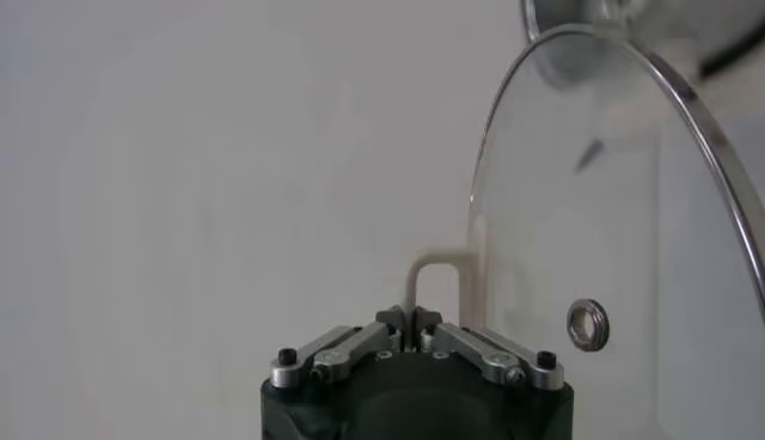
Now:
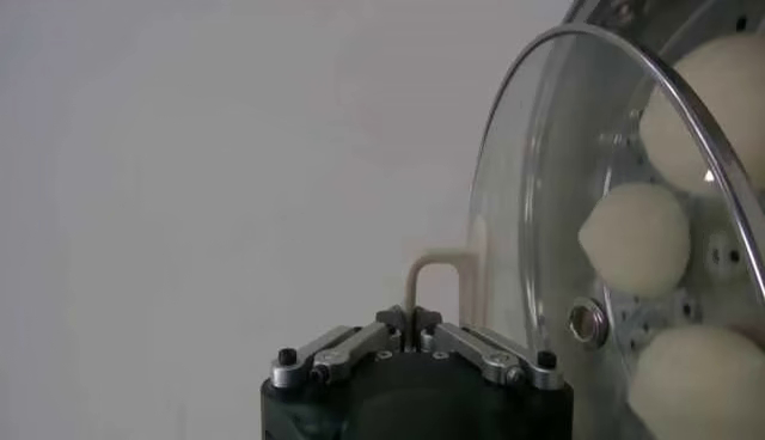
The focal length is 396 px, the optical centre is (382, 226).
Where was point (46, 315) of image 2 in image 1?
[77, 138]
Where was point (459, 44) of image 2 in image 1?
out of view
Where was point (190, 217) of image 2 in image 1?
[205, 33]
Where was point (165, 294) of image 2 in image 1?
[186, 108]
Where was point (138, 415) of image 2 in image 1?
[168, 223]
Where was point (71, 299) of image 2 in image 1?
[99, 121]
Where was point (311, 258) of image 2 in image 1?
[321, 63]
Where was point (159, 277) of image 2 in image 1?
[179, 93]
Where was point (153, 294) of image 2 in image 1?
[175, 109]
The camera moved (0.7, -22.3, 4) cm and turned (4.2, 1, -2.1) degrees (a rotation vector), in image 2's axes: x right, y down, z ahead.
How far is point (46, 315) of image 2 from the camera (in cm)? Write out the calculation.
In image 1: (77, 138)
Lens distortion: small
Without the rotation = (77, 138) rotated by (-4.2, -1, 2.1) degrees = (73, 156)
Parallax in y = 156 - 315 = -159 px
Pixels from centre = 156 - 226 = -70 px
Depth = (focal length * move down - pixels from centre * move ahead) / parallax = (396 * (-22.3) - (-70) * 4) / (-159) = (-8830.8 - (-280)) / (-159) = -8550.8 / (-159) = 53.8 cm
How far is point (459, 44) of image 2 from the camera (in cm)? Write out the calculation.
In image 1: out of view, so can't triangulate
Depth by eye: about 50.5 cm
